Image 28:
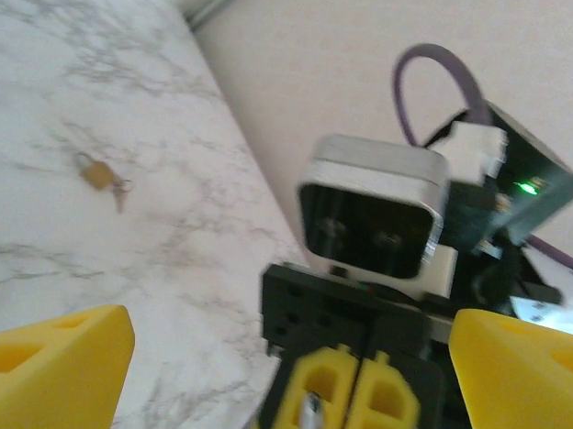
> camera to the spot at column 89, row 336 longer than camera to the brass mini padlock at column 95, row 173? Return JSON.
{"answer": false}
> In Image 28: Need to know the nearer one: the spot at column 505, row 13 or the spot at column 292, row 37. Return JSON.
{"answer": "spot at column 505, row 13"}
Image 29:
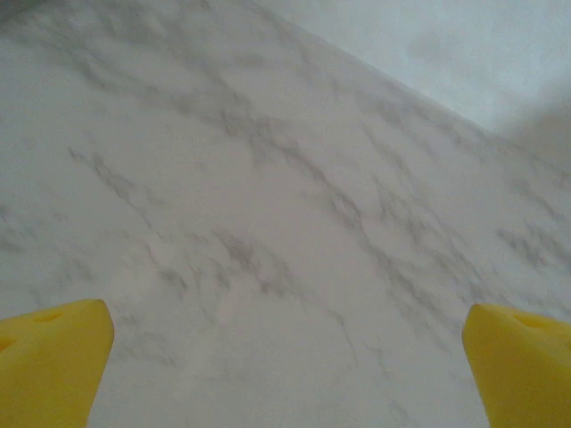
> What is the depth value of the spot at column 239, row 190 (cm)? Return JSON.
{"answer_cm": 32.3}
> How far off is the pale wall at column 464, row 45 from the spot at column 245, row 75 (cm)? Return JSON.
{"answer_cm": 26.4}
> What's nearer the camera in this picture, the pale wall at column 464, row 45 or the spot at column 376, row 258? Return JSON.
{"answer": "spot at column 376, row 258"}
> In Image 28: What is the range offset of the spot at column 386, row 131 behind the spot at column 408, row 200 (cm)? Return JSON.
{"answer_cm": 60.3}
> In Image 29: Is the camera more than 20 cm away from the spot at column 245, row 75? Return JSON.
{"answer": true}
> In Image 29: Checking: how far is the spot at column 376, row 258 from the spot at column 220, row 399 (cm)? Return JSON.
{"answer_cm": 17.9}
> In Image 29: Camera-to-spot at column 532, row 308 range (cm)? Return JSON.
{"answer_cm": 34.8}
